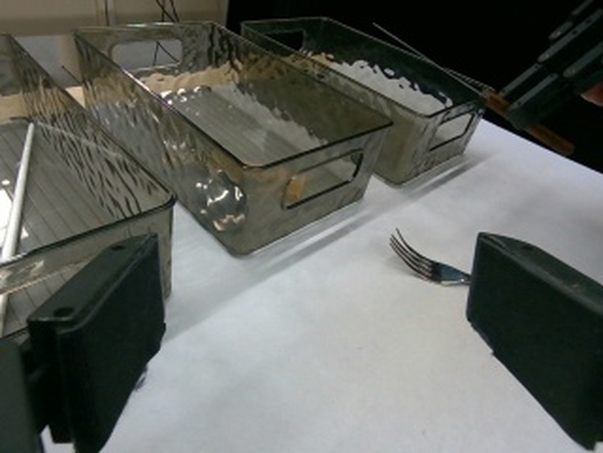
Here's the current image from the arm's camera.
The depth of the surface at <125, 433> is 188 mm.
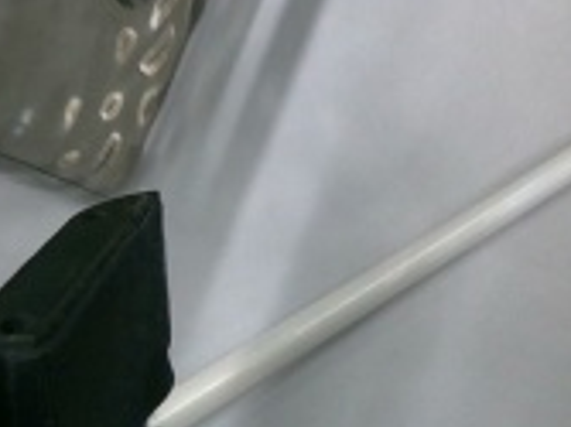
The depth of the surface at <169, 73> is 156 mm.
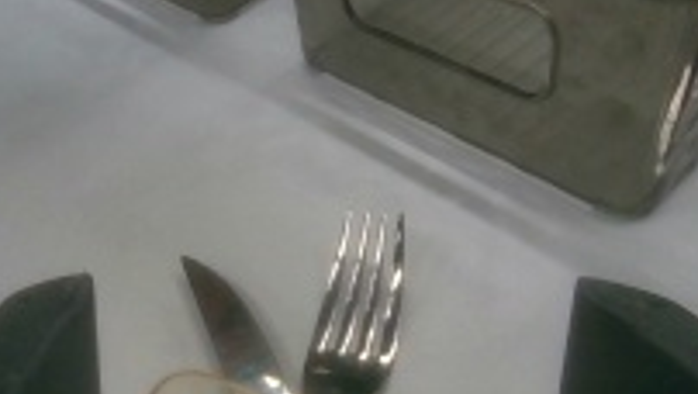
The depth of the surface at <171, 271> is 241 mm.
